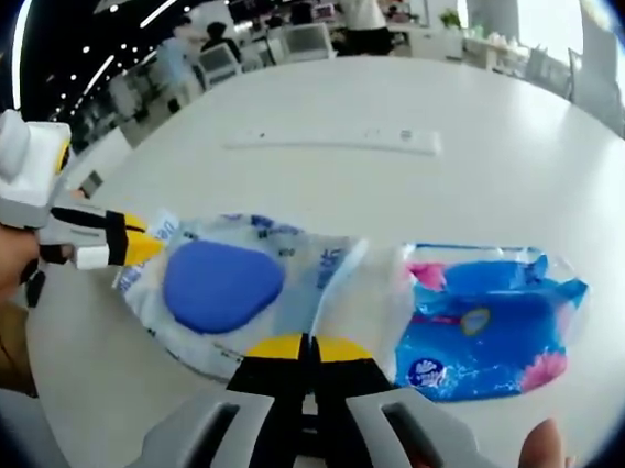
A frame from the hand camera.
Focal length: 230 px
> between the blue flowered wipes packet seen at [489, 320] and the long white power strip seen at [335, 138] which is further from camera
long white power strip
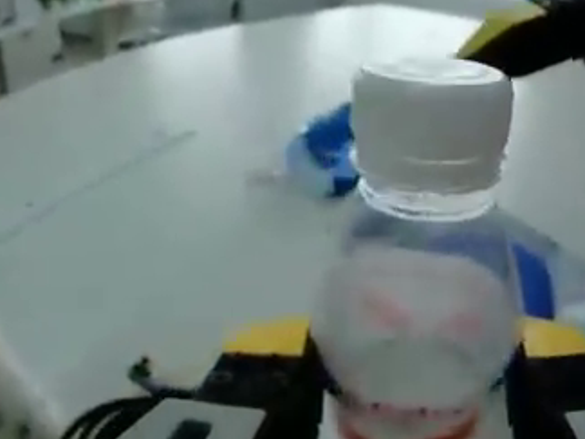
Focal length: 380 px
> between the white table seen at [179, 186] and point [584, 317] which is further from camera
white table seen at [179, 186]
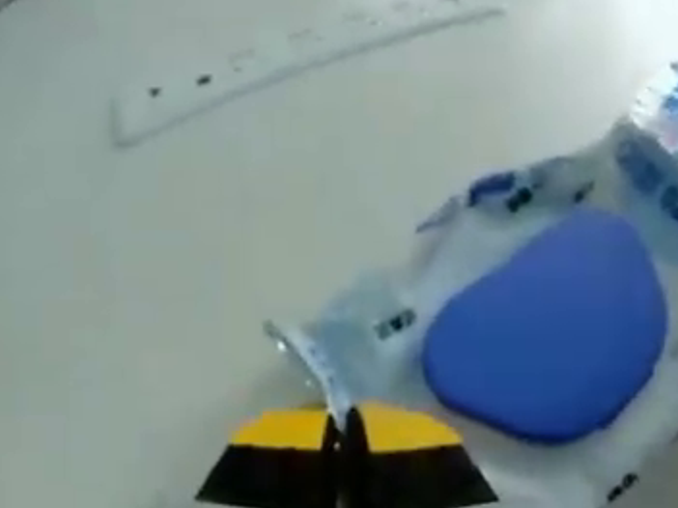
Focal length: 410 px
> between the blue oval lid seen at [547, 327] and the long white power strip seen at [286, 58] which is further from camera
long white power strip
